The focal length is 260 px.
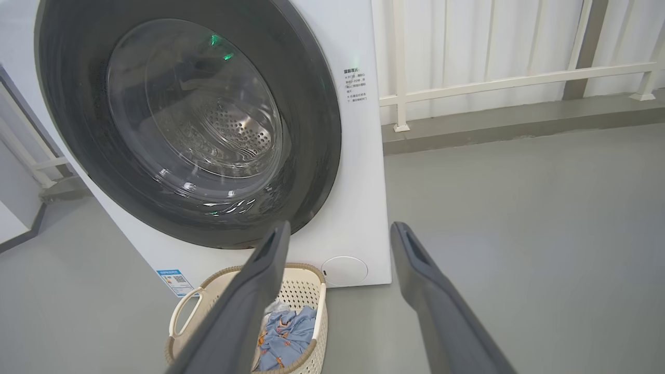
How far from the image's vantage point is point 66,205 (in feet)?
4.464

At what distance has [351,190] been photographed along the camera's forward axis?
461mm

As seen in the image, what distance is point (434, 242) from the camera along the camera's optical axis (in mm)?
703

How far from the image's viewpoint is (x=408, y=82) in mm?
1173

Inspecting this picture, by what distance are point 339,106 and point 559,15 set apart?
1247mm

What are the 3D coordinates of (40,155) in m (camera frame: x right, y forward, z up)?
(-1.587, 1.332, 0.165)

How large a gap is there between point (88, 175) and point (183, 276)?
30.2 centimetres

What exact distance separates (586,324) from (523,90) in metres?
1.138

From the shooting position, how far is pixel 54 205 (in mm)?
1392

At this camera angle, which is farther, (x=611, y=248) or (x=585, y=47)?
(x=585, y=47)

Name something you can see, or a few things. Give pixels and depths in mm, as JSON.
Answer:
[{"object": "white railing", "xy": [514, 80], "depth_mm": 1096}]

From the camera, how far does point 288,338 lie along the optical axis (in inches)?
18.95

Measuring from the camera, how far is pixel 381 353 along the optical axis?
0.489 meters

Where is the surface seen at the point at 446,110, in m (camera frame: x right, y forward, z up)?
(0.580, 1.283, 0.375)

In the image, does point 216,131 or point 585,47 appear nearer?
point 216,131

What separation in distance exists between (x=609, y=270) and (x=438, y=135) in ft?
2.418

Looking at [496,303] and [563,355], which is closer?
[563,355]

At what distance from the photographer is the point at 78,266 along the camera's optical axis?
0.910m
